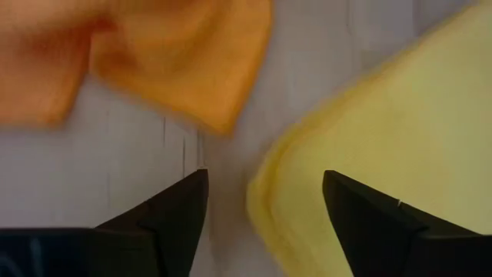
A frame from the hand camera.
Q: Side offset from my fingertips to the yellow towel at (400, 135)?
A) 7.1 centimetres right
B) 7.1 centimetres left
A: A
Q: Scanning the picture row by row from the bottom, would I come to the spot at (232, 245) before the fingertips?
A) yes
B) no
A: A
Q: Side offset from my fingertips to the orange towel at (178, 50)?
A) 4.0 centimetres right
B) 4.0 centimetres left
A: B
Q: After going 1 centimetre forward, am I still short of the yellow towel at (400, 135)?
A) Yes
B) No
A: A
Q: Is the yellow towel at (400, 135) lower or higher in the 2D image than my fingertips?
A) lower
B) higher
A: B
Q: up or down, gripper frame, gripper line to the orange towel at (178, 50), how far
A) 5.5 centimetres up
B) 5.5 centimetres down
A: A
